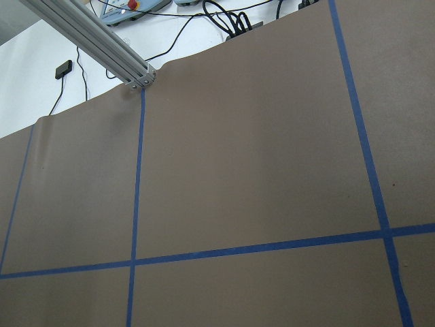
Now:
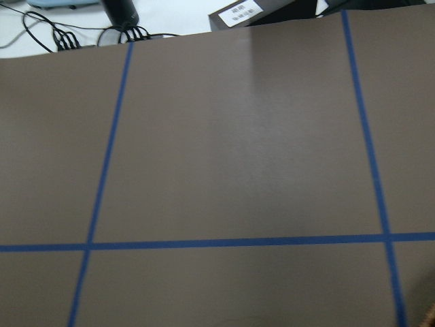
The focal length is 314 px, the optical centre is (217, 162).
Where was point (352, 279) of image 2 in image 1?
out of view
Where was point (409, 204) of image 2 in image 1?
out of view
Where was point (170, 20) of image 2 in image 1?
out of view
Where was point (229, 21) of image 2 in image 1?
out of view
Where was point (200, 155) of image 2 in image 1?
out of view
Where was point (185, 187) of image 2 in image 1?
out of view
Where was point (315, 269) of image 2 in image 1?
out of view
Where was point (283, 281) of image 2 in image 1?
out of view
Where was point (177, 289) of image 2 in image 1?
out of view
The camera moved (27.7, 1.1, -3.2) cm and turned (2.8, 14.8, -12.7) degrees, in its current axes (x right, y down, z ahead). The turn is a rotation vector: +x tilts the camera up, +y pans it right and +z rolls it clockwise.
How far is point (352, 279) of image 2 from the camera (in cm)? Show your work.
Same point in image 1: out of view, so can't triangulate
Depth by eye ~ 37.6 cm
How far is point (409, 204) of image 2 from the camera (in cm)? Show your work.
Same point in image 1: out of view, so can't triangulate
Depth by eye ~ 40.5 cm
